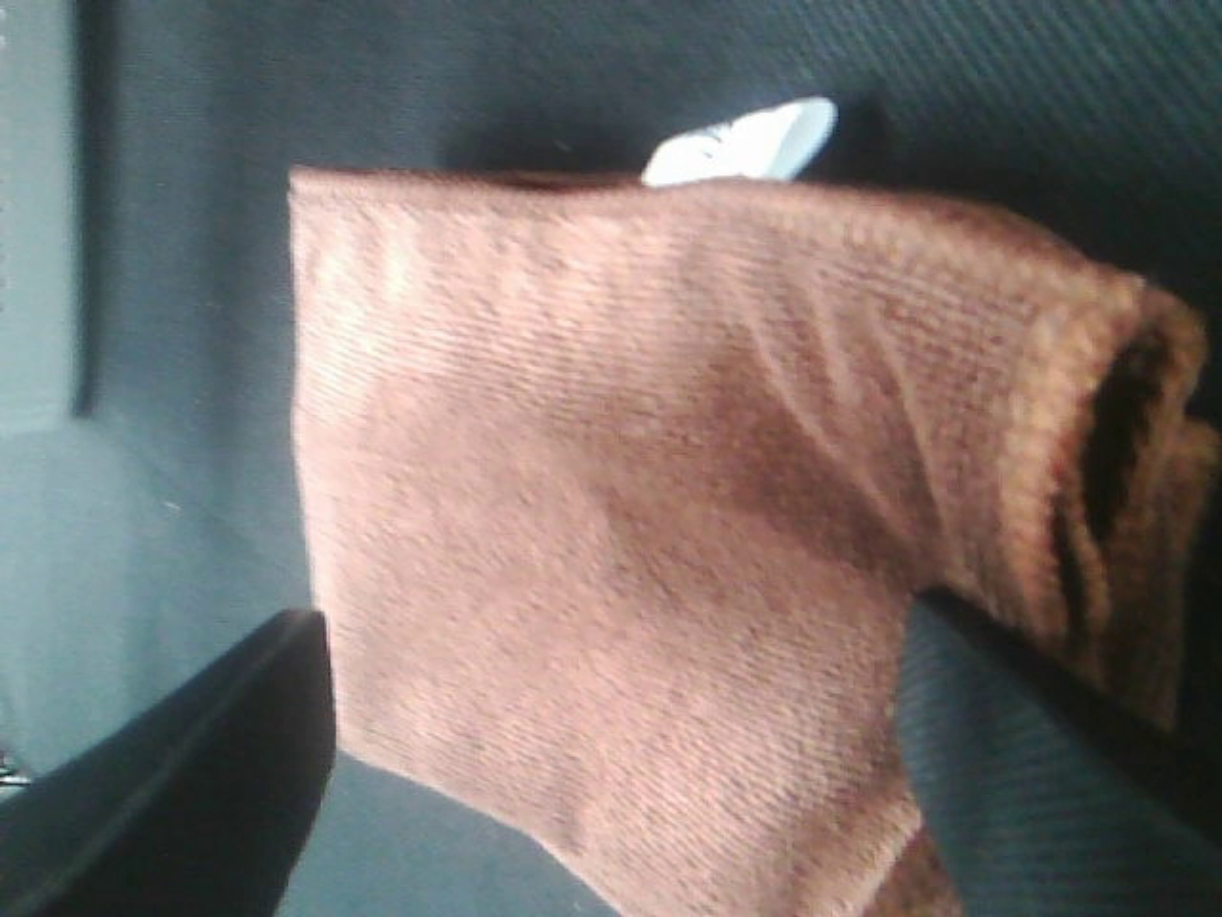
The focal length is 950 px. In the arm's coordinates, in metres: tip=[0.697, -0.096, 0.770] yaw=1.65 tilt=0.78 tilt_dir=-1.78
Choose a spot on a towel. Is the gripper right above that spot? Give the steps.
Towel: at (642, 447)
Spot straight below the gripper: (730, 620)
Error right in the picture ≈ -0.015 m
Error up in the picture ≈ 0.024 m
Picture right, in the arm's axes = (cos(yaw), sin(yaw)) = (cos(1.65), sin(1.65)) = (-0.079, 0.997)
Picture up, in the arm's axes = (-sin(yaw), cos(yaw)) = (-0.997, -0.079)
Move = error right × picture right + error up × picture up = -0.015 × (-0.079, 0.997) + 0.024 × (-0.997, -0.079) = (-0.023, -0.017) m
Goal = tip + move = (0.697, -0.096) + (-0.023, -0.017) = (0.674, -0.113) m
Distance to move = √((-0.023)² + (-0.017)²) = 0.029 m
Lined up (within 0.02 m)? 0.029 ≥ 0.02, so no
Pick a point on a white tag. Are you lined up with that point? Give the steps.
White tag: at (770, 142)
Spot straight below the gripper: (730, 620)
Error right in the picture ≈ 0.003 m
Error up in the picture ≈ 0.068 m
Picture right, in the arm's axes = (cos(yaw), sin(yaw)) = (cos(1.65), sin(1.65)) = (-0.079, 0.997)
Picture up, in the arm's axes = (-sin(yaw), cos(yaw)) = (-0.997, -0.079)
Move = error right × picture right + error up × picture up = 0.003 × (-0.079, 0.997) + 0.068 × (-0.997, -0.079) = (-0.068, -0.002) m
Goal = tip + move = (0.697, -0.096) + (-0.068, -0.002) = (0.629, -0.098) m
Distance to move = √((-0.068)² + (-0.002)²) = 0.068 m
Lined up (within 0.02 m)? 0.068 ≥ 0.02, so no
